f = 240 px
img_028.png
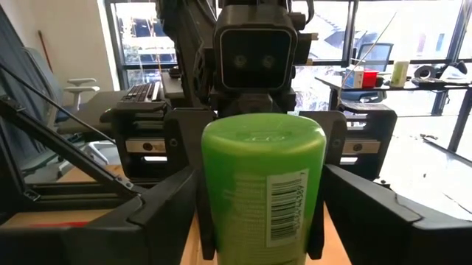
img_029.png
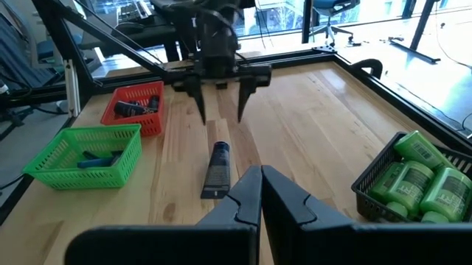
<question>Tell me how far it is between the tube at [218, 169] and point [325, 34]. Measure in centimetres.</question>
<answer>364.8 cm</answer>
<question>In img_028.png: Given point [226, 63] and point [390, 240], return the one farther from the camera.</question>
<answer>Point [226, 63]</answer>
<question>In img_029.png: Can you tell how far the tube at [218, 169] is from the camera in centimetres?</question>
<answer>38.4 cm</answer>
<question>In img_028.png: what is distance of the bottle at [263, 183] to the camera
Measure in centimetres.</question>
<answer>6.7 cm</answer>
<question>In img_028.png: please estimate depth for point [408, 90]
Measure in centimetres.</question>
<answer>201.7 cm</answer>
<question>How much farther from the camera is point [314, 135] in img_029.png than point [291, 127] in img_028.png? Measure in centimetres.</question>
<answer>38.4 cm</answer>
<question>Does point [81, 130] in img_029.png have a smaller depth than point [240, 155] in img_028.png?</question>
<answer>No</answer>
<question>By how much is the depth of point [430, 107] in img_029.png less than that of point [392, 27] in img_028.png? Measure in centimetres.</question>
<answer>120.5 cm</answer>
